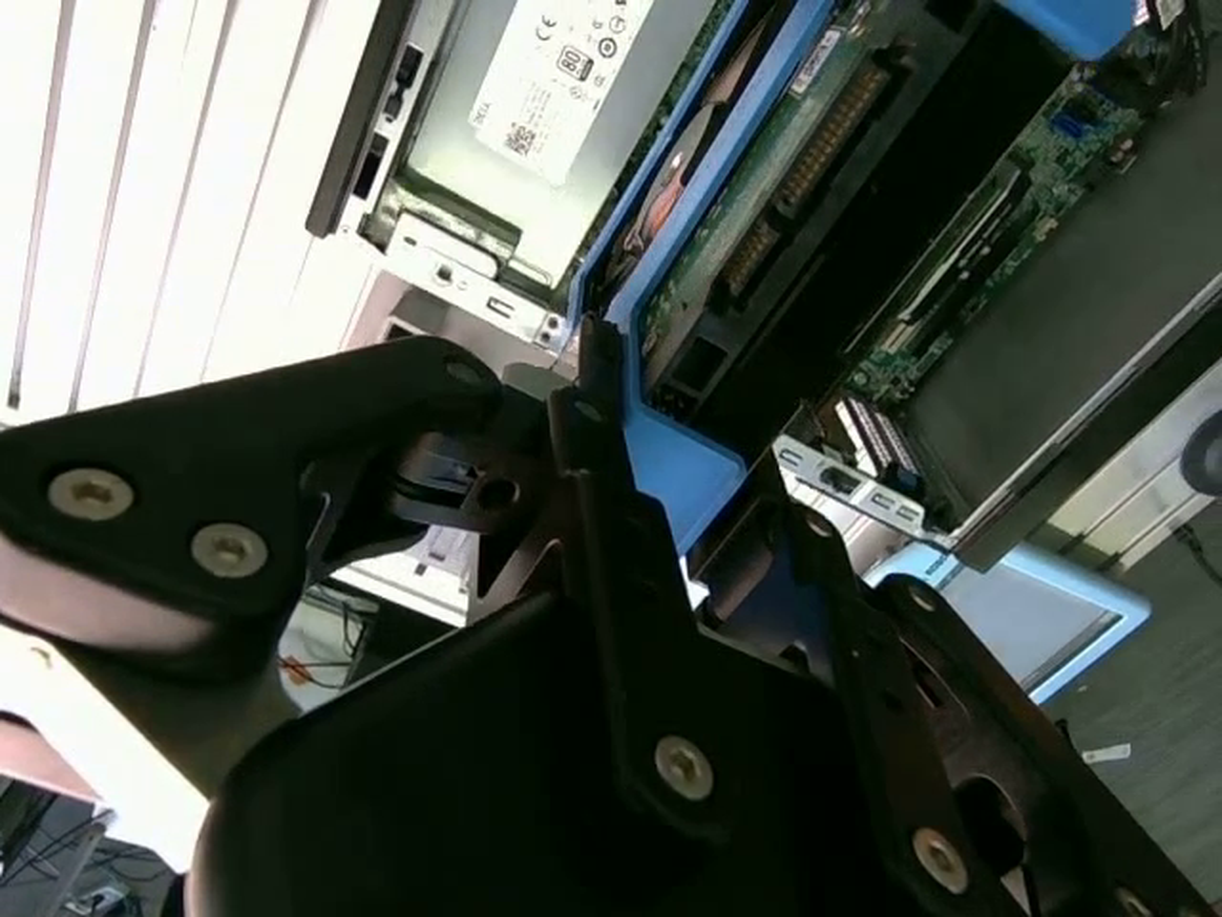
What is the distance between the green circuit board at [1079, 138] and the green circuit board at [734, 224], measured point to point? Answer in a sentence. Taking depth into account, the green circuit board at [1079, 138] and the green circuit board at [734, 224] are 39.8 cm apart.
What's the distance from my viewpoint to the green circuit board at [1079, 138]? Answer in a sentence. Along the camera's viewing axis, the green circuit board at [1079, 138] is 41.5 cm out.
